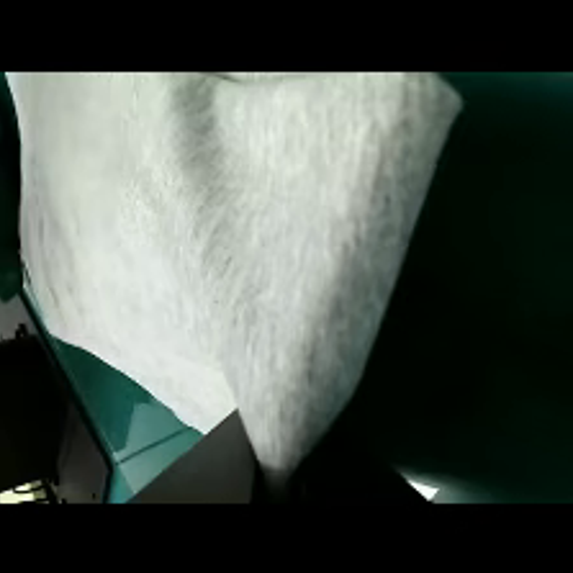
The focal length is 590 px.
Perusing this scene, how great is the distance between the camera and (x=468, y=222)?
133mm

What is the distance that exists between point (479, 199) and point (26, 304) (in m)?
0.45

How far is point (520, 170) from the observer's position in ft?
0.40

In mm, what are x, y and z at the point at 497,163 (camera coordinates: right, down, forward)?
(43, -25, 126)

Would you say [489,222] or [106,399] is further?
[106,399]

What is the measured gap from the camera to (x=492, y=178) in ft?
0.42

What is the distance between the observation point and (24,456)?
0.50 meters

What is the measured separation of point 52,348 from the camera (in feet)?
1.53

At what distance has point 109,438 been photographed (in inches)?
15.92

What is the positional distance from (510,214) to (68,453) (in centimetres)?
47.5

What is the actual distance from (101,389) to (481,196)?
0.33 meters

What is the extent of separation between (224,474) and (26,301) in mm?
433

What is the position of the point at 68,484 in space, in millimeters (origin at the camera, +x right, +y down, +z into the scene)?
(-203, 184, 528)

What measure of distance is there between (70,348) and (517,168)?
0.38 meters

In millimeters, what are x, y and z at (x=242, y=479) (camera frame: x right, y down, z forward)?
(-8, 38, 113)

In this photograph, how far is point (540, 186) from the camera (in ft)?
0.40

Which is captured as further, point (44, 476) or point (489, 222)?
point (44, 476)

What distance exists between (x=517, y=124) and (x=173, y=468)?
96 millimetres

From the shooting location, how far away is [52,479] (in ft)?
1.80

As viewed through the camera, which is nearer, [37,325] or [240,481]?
[240,481]

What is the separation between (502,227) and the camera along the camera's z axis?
12.8cm
